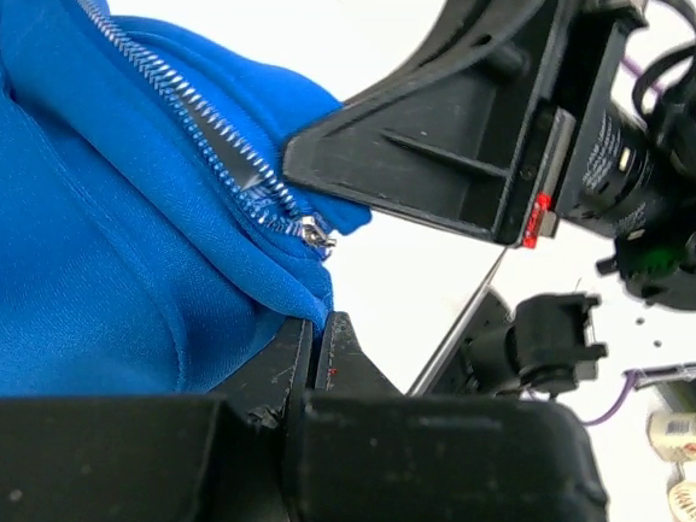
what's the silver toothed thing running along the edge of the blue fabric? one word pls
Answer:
Zipper
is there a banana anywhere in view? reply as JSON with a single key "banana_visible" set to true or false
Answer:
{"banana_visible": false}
Tell which is farther away: pixel <437, 24> or the zipper @ <197, 112>.
Answer:
pixel <437, 24>
Give me the depth of pixel <387, 121>.
Answer:
around 149 mm
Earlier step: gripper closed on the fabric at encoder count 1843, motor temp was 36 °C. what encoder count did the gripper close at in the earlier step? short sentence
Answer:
The gripper closed at encoder count 1843.
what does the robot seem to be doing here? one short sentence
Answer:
It seems to be handling a blue fabric item with a zipper, possibly to work the zipper.
